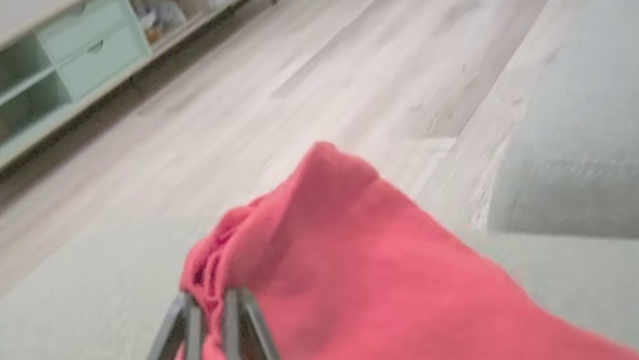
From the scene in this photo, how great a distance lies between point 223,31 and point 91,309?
2659 mm

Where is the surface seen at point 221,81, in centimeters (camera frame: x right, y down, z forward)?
(-38.9, -38.6, 215.0)

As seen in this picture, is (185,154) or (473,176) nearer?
(473,176)

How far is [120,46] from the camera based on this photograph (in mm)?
2180

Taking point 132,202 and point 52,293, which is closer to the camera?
point 52,293

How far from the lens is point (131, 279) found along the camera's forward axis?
406 millimetres

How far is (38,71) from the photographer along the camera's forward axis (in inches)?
76.46

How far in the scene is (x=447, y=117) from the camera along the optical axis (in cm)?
129.7

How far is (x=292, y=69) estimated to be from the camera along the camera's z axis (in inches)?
77.99

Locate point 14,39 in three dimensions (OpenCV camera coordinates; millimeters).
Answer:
(-1082, -515, 1820)

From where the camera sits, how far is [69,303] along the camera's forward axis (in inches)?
15.98

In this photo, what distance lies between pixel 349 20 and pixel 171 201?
1.186 meters

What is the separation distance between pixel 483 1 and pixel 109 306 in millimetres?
1750

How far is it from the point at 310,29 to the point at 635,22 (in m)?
1.847

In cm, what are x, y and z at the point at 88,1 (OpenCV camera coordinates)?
(-89.5, -70.0, 205.6)

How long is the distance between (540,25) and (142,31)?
1.495 m

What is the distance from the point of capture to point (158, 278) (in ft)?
1.292

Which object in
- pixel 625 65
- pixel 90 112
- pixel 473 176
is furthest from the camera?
pixel 90 112

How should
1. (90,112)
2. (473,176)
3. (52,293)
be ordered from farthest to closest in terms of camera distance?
1. (90,112)
2. (473,176)
3. (52,293)

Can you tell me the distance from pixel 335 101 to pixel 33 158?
56.03 inches

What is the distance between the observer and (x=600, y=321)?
253 mm

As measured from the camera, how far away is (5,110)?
1972 mm
